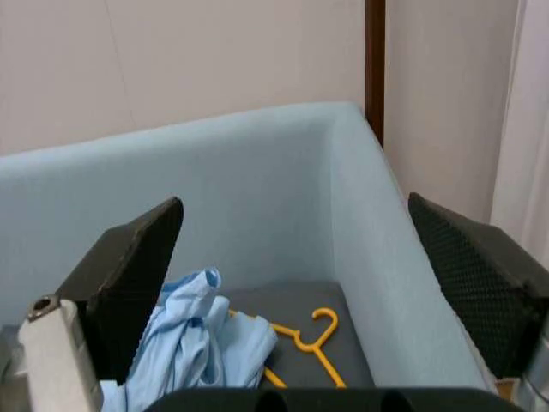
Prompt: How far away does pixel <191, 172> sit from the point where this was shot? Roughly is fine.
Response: Pixel <191, 172> sits about 30 in away.

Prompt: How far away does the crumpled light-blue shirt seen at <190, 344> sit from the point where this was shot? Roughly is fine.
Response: The crumpled light-blue shirt seen at <190, 344> sits about 19 in away.

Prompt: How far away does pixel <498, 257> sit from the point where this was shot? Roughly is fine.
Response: Pixel <498, 257> sits about 3 in away.

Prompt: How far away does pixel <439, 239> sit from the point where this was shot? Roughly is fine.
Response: Pixel <439, 239> sits about 4 in away.

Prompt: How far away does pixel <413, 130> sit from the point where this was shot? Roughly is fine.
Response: Pixel <413, 130> sits about 35 in away.

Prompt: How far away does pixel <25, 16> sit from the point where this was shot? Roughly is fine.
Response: Pixel <25, 16> sits about 30 in away.

